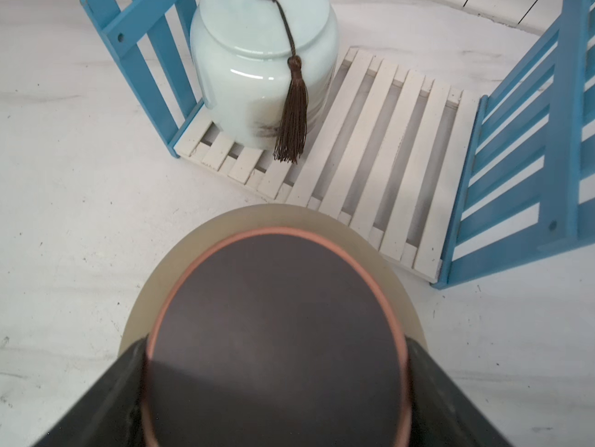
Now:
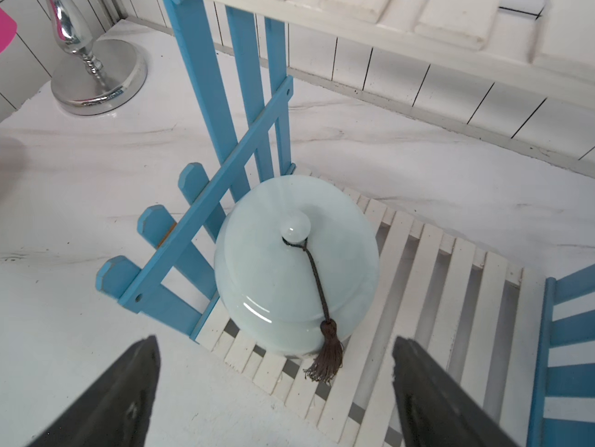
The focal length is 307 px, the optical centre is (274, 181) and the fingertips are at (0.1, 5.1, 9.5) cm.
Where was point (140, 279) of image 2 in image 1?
[120, 17]
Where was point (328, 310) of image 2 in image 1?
[295, 47]
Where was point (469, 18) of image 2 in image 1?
out of view
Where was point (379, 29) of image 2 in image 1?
out of view
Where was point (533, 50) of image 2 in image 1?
out of view
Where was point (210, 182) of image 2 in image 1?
out of view
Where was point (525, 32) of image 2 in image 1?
out of view
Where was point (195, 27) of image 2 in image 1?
out of view
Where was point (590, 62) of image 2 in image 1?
out of view
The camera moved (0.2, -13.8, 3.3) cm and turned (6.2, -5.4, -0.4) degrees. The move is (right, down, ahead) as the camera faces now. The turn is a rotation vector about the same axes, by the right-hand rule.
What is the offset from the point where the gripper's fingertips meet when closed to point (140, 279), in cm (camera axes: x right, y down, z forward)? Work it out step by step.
In image 1: (120, 17)
Lens distortion: small, but non-square pixels can throw off triangulation
Depth by eye ≈ 19.4 cm
Right of the camera ≈ -8.5 cm
Down from the camera ≈ 5.7 cm
Offset = (right, down, depth) - fingertips = (-8.5, 5.7, 19.4) - (0.1, 5.1, 9.5) = (-8.6, 0.6, 9.9) cm
Would the fingertips close on that exact spot? no
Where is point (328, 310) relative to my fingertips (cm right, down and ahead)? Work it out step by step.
In image 1: (295, 47)
Lens distortion: small, but non-square pixels can throw off triangulation
Depth by eye ≈ 19.1 cm
Right of the camera ≈ 3.3 cm
Down from the camera ≈ 7.4 cm
Offset = (right, down, depth) - fingertips = (3.3, 7.4, 19.1) - (0.1, 5.1, 9.5) = (3.2, 2.3, 9.6) cm
Would the fingertips close on that exact spot? no
